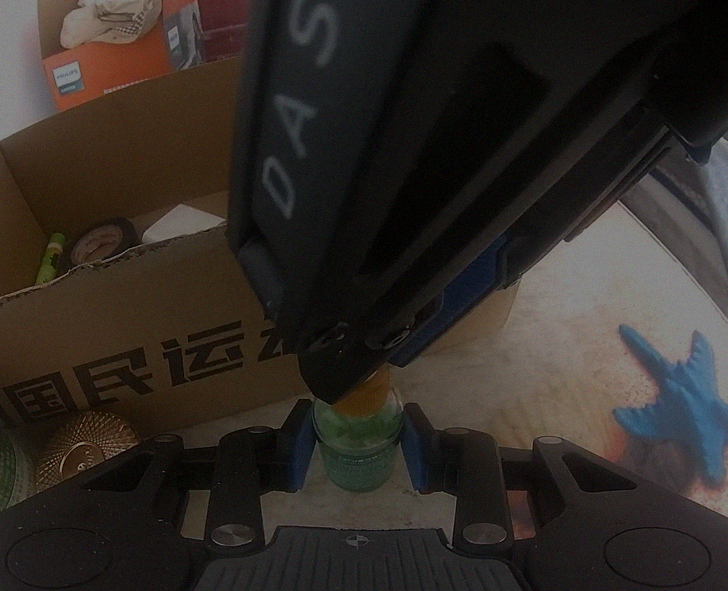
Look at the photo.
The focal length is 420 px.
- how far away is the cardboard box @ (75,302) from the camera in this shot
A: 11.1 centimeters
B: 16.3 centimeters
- A
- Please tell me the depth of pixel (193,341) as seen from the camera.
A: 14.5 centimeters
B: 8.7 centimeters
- A
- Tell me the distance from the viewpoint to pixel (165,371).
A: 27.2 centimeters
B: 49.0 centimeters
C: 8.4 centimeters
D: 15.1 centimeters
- D
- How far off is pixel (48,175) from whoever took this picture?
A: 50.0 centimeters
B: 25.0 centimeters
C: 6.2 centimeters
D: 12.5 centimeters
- B
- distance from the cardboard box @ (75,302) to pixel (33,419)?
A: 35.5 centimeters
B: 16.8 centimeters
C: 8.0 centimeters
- C
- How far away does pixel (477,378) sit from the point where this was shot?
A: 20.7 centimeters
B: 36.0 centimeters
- A
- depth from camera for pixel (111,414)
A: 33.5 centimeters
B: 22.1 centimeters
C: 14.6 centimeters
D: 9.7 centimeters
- C
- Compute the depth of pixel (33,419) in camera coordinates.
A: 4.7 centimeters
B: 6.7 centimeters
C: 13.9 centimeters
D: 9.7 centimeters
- C
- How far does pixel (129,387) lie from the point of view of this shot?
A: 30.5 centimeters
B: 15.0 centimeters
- B
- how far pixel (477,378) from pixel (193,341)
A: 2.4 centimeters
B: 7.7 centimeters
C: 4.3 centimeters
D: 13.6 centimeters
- D
